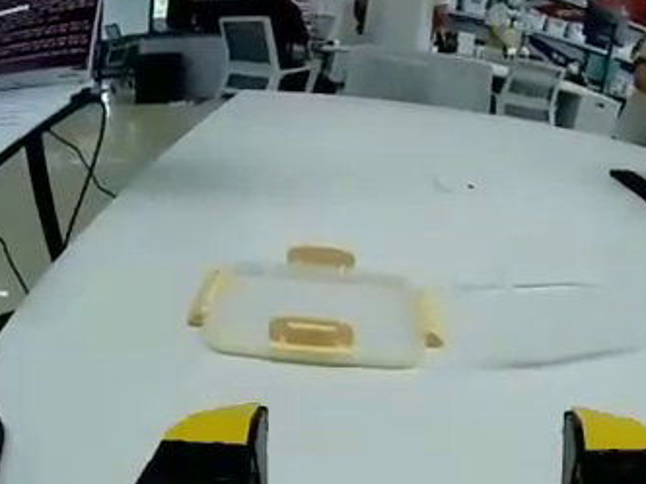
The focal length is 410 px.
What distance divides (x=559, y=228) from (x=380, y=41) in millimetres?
2237

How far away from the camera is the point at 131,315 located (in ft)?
1.068

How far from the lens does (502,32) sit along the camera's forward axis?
158.08 inches

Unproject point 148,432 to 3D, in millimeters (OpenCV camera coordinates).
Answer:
(-120, 122, 233)

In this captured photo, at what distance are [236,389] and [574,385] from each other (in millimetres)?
256

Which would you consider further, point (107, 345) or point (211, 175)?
point (211, 175)

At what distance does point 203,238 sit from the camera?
43.7cm

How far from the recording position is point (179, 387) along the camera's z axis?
0.268 m

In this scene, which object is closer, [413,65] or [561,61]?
[413,65]

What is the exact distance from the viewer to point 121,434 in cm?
22.7

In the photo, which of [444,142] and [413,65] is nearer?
[444,142]

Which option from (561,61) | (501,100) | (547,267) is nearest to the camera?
(547,267)

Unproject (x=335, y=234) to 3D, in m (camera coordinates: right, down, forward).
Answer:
(0.014, -0.009, 0.457)

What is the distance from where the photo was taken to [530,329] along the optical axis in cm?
32.6

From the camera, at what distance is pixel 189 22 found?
13.942 ft

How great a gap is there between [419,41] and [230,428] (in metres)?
2.637

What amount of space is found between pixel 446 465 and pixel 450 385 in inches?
2.73

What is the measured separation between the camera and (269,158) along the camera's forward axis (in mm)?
657

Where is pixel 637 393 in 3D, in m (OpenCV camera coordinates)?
(0.247, 0.132, 0.247)

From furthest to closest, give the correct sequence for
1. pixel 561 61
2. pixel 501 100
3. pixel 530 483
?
1. pixel 561 61
2. pixel 501 100
3. pixel 530 483

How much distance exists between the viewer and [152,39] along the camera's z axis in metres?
3.884

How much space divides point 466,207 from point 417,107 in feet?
2.083

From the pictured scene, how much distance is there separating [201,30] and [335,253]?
4.622 m
